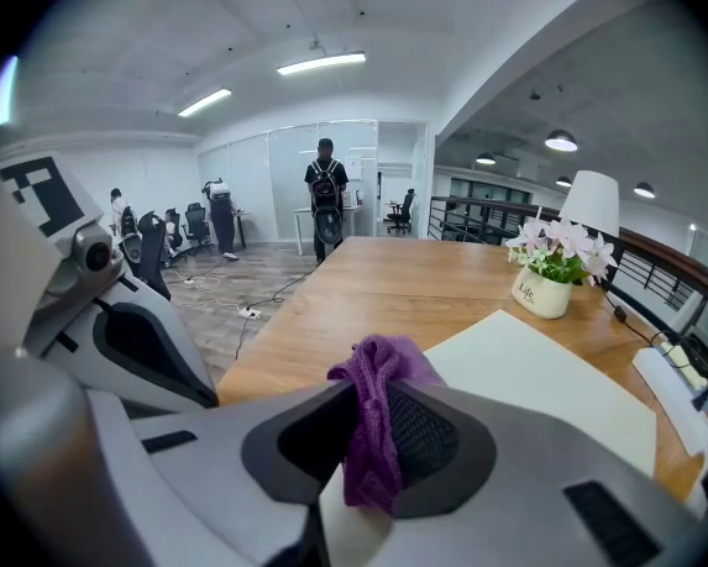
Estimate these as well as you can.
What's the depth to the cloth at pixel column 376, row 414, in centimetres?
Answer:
9.1 centimetres.
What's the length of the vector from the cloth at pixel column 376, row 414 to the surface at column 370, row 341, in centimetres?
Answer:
4.3 centimetres.
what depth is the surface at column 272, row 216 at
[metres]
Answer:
3.901 metres.
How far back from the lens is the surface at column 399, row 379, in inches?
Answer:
3.9 inches.
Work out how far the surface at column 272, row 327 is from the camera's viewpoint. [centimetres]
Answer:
29.5 centimetres.
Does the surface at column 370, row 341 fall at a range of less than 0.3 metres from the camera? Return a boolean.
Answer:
True
